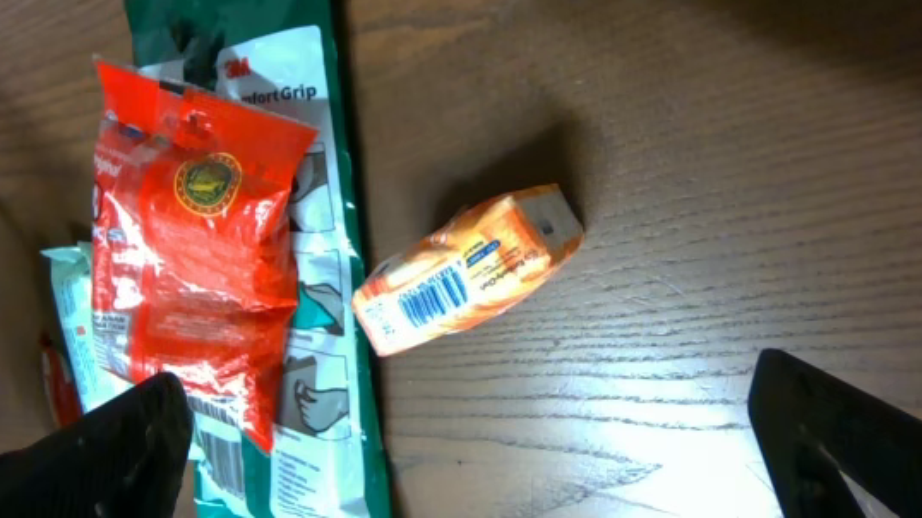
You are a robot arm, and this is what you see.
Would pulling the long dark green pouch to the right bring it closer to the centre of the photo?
yes
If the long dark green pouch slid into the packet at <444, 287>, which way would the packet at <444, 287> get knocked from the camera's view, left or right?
right
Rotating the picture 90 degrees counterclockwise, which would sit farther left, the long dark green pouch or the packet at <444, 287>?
the long dark green pouch
